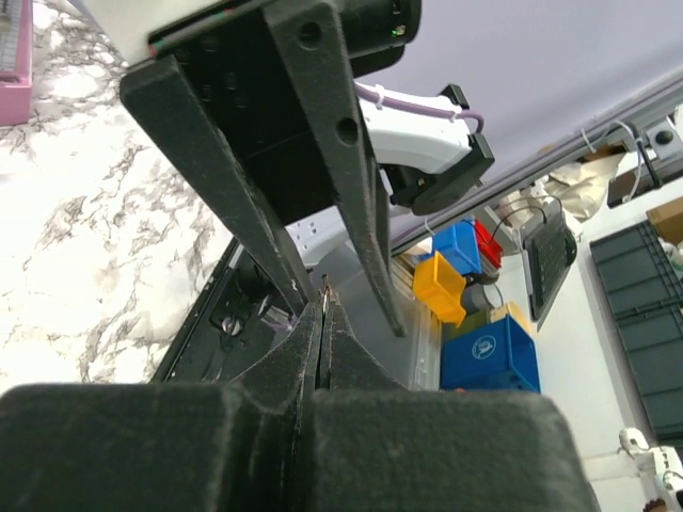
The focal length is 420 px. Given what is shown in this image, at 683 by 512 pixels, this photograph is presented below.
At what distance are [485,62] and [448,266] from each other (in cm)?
58.0

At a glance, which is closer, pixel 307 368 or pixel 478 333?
pixel 307 368

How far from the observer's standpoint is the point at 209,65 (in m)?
0.14

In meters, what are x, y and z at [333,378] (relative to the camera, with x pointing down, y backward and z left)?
(0.023, -0.083, 0.002)

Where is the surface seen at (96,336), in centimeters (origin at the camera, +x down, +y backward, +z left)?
(9.4, -51.7, 31.0)

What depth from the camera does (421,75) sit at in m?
0.71

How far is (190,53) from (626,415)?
8.165 feet

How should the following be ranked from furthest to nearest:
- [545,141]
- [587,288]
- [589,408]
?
1. [587,288]
2. [589,408]
3. [545,141]

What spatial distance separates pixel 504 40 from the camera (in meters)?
0.65

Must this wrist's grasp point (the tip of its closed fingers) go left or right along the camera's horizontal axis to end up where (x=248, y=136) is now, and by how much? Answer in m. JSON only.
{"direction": "left", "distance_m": 0.030}

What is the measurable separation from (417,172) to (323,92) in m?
0.33

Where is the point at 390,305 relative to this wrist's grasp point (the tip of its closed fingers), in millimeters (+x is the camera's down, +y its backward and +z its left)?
(-2, -11, -24)

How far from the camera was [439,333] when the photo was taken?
1.12 meters

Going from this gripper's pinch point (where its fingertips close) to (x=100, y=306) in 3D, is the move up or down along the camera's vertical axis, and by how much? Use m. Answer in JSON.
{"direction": "down", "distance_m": 0.040}

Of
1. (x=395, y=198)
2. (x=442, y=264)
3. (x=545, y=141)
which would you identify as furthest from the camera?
(x=442, y=264)

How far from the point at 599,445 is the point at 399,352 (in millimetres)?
1689

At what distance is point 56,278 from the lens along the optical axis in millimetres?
511

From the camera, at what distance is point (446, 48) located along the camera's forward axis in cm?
67.2

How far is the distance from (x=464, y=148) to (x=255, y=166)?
0.28 m

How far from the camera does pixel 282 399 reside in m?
0.07

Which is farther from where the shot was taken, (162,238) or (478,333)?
(478,333)

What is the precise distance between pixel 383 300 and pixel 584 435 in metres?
2.43

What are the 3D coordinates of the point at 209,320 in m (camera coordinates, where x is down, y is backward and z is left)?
(0.091, -0.639, 0.206)

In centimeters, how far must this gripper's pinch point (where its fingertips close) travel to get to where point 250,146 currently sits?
7.1

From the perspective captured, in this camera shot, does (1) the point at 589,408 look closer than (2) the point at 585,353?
Yes

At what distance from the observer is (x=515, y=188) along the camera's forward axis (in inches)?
31.22

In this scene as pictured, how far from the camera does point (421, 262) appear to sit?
3.808ft
